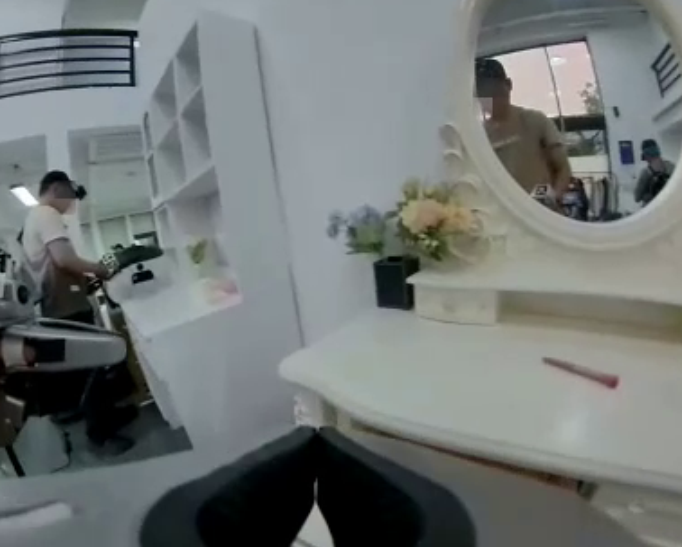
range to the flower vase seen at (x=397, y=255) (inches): 28.7
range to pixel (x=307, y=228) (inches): 40.6
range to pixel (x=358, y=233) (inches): 30.9
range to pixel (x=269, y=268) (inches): 45.2
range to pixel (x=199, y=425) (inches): 37.0
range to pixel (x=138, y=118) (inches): 94.3
